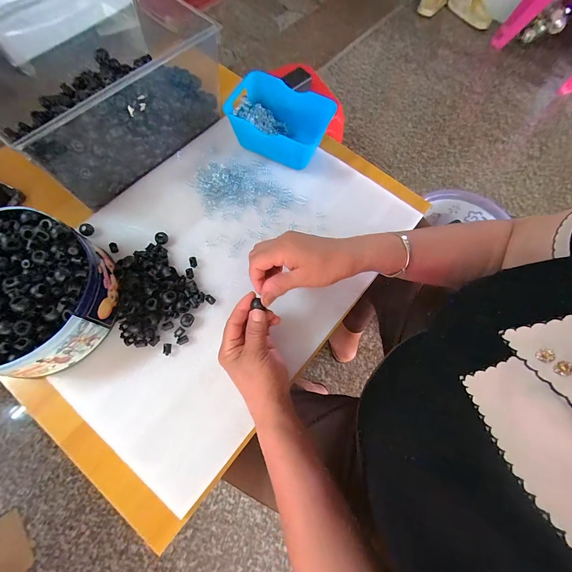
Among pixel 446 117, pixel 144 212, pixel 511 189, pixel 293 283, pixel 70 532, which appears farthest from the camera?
pixel 446 117

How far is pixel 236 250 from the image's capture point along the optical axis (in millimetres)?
421

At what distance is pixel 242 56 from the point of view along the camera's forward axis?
1.316 meters

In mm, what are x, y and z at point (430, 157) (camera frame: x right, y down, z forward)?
(585, -519, 1174)

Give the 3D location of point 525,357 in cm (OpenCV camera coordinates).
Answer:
(15.5, 4.6, 18.5)

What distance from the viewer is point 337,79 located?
1.233 m

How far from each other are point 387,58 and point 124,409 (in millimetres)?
1656

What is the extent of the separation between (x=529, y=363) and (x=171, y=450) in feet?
1.150

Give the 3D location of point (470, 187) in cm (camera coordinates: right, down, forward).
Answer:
(73.1, -38.8, 114.4)

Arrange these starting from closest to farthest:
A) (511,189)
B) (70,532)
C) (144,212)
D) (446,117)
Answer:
(144,212) < (70,532) < (511,189) < (446,117)

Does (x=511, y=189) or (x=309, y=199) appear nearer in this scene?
(x=309, y=199)

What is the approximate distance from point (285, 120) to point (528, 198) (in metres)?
1.163

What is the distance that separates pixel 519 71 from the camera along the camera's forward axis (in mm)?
1405

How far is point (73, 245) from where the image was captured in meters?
0.330

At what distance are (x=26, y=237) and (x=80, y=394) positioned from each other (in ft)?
0.624

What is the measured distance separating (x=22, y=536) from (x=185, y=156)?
38.04 inches

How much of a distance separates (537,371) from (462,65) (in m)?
1.759

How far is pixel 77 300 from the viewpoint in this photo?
32.2 centimetres

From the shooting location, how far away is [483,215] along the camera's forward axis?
2.449ft

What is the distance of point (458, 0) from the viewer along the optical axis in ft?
4.538

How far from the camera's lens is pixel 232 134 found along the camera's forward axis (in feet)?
1.594

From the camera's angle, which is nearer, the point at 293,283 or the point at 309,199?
the point at 293,283

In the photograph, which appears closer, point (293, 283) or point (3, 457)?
point (293, 283)
